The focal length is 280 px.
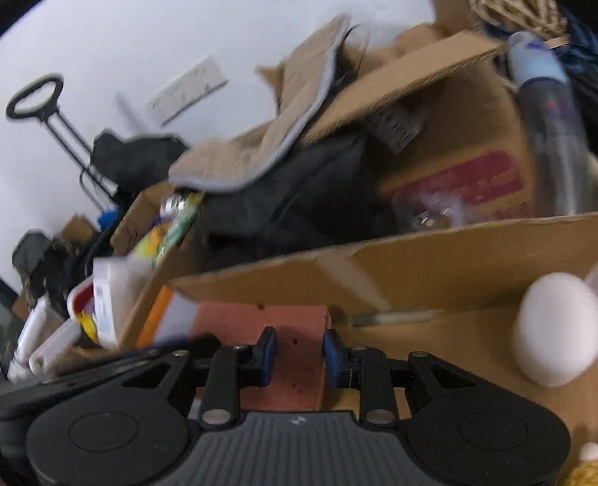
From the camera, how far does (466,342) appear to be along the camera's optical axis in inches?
5.71

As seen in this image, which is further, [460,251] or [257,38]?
[257,38]

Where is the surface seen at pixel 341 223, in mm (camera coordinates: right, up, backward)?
(28, 32, -186)

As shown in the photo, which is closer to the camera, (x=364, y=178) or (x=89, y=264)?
(x=364, y=178)

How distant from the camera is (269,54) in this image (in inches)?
18.71

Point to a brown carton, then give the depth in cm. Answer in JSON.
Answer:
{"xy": [467, 150], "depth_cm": 21.1}

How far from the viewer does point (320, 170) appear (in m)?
0.17

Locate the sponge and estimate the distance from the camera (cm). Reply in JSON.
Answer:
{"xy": [292, 359], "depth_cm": 14.9}

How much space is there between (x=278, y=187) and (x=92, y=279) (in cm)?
32.8

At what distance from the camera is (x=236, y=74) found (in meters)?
0.52

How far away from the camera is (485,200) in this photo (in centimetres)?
22.0

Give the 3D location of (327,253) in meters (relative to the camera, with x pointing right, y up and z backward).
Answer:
(0.014, 0.009, -0.148)

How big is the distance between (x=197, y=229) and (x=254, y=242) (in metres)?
0.09

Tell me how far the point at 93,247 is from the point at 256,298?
19.03 inches

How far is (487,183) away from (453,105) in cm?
8.0

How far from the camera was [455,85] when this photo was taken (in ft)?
0.59

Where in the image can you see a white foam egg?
(557,329)

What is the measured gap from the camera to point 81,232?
1.01m

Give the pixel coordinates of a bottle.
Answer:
(546, 112)

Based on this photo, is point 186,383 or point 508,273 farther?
point 508,273

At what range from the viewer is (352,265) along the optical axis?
15.0 cm
